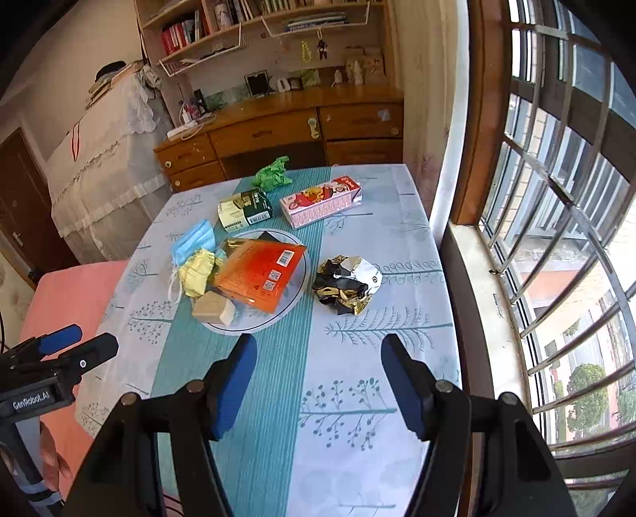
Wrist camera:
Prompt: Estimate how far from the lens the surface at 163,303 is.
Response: It's 36.5 cm away.

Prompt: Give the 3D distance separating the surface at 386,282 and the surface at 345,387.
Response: roughly 15.0 cm

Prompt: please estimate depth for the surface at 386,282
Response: I'd estimate 32.3 cm.

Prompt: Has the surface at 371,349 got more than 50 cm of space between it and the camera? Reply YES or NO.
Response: NO.

